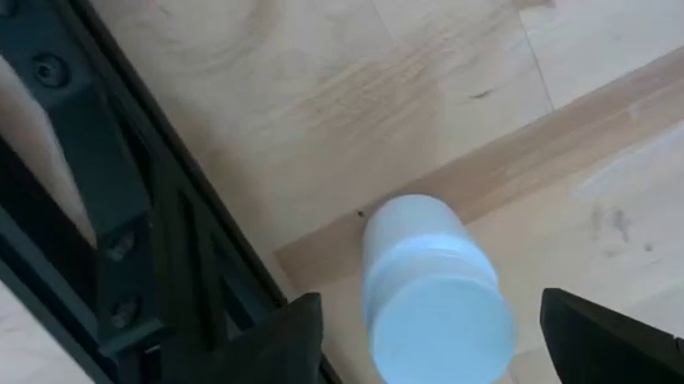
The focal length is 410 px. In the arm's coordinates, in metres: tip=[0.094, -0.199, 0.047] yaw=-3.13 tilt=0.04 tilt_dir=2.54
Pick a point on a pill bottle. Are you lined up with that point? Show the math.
Pill bottle: pixel (434, 303)
Spot straight below the gripper: (429, 303)
Offset right in the image ≈ 0.001 m
Offset up in the image ≈ 0.004 m
Image right, in the arm's axes = (cos(yaw), sin(yaw)) = (cos(-3.13), sin(-3.13)) = (-1.000, -0.012)
Image up, in the arm's axes = (-sin(yaw), cos(yaw)) = (0.012, -1.000)
Move = offset right × image right + offset up × image up = 0.001 × (-1.000, -0.012) + 0.004 × (0.012, -1.000) = (-0.001, -0.004) m
Target = tip + move = (0.094, -0.199) + (-0.001, -0.004) = (0.093, -0.203) m
Length of the move = √((-0.001)² + (-0.004)²) = 0.004 m
Lined up (within 0.02 m)? 0.004 < 0.02, so yes
